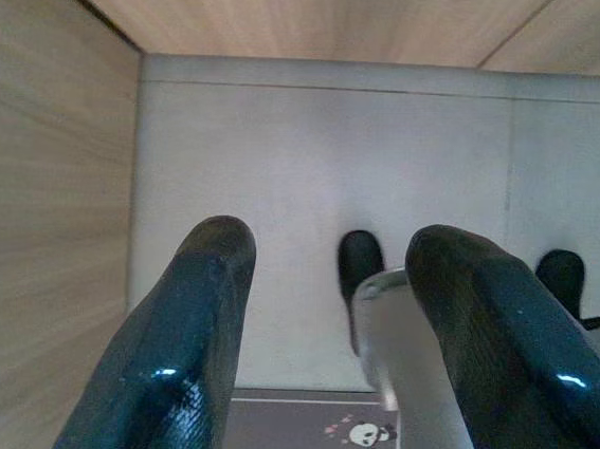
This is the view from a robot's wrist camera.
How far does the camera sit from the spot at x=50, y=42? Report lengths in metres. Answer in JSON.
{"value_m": 0.441}
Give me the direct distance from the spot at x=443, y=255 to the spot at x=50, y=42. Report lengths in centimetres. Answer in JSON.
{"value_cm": 49.8}
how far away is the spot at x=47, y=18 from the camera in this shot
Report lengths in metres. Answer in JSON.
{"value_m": 0.433}
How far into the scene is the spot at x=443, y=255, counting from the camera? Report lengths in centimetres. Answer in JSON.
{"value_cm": 8.5}
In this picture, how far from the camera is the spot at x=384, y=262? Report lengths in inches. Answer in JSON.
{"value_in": 25.8}
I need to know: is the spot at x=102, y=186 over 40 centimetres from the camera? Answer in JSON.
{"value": true}
